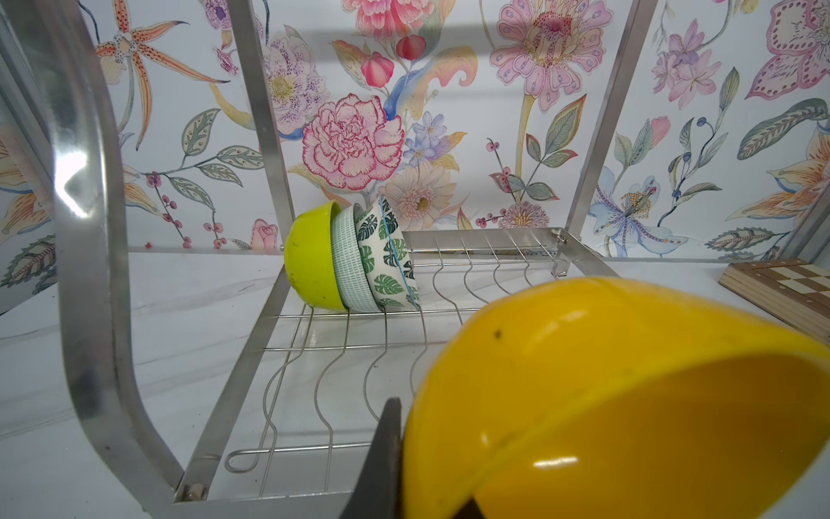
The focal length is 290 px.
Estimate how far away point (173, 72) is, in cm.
40.4
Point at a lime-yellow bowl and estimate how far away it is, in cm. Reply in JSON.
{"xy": [309, 264], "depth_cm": 26.4}
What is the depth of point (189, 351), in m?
0.311
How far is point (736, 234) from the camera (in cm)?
50.8
